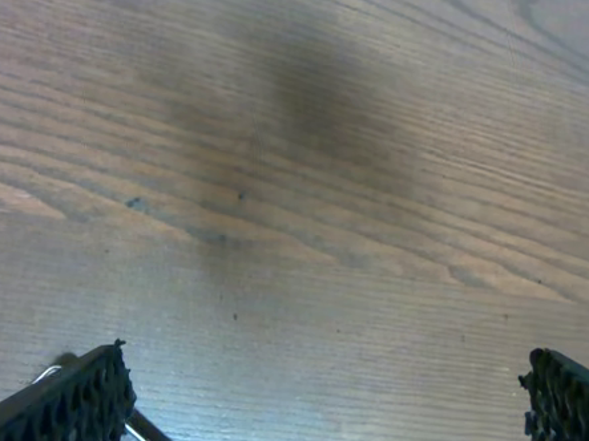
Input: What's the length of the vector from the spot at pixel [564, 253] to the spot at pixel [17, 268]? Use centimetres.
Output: 36.5 cm
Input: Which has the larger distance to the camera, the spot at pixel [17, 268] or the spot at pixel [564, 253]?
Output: the spot at pixel [564, 253]
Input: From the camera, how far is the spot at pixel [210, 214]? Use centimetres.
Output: 27.4 cm
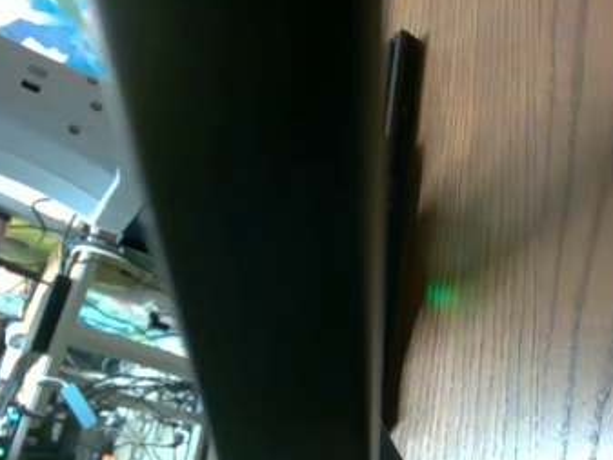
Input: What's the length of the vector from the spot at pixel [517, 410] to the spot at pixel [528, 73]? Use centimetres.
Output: 19.6 cm
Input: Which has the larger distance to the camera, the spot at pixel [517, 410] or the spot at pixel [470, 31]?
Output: the spot at pixel [470, 31]
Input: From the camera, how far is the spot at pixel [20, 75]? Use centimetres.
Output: 27.5 cm
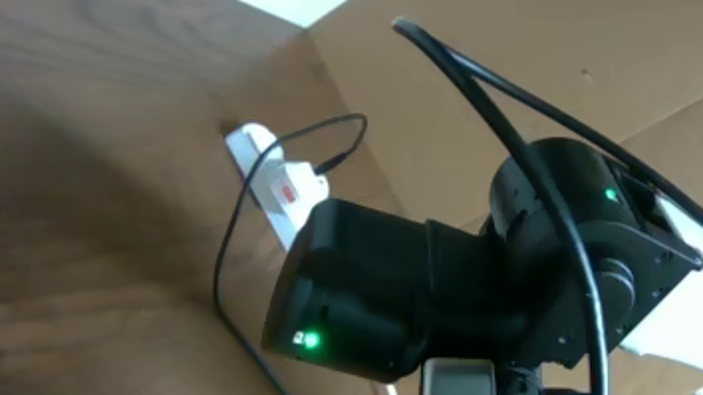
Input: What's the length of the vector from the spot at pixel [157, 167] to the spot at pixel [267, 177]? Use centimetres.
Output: 13.0 cm
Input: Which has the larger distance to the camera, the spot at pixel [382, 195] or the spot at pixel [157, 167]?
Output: the spot at pixel [382, 195]
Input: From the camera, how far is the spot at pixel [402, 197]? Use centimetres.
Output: 106.1 cm
